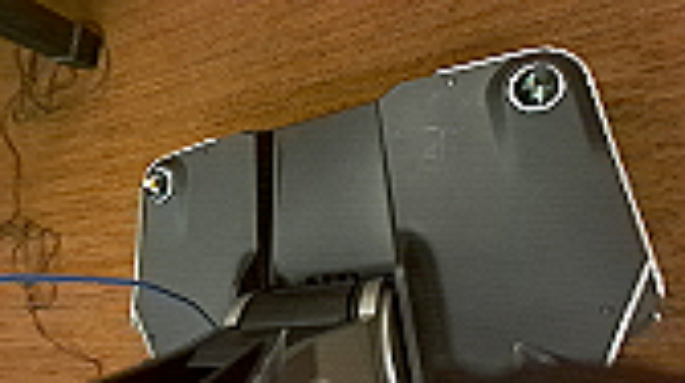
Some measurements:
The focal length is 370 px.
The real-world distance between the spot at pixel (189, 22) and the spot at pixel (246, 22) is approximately 153 millimetres.
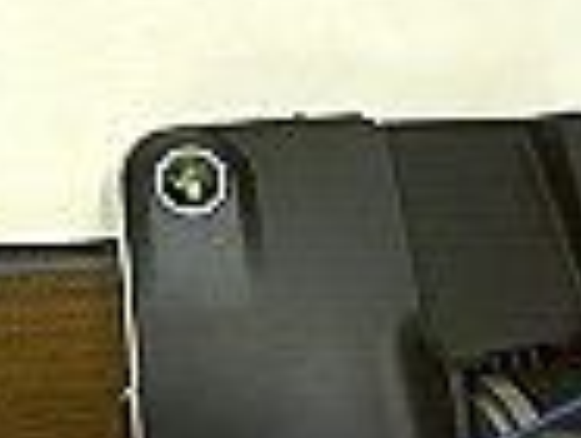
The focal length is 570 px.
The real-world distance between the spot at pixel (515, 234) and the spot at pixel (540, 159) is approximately 94 millimetres.
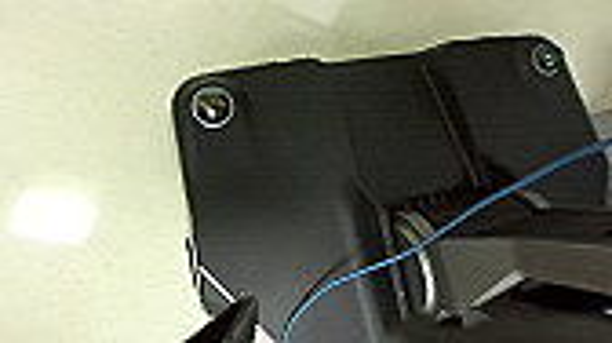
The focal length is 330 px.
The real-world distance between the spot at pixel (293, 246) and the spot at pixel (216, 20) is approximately 581 millimetres.
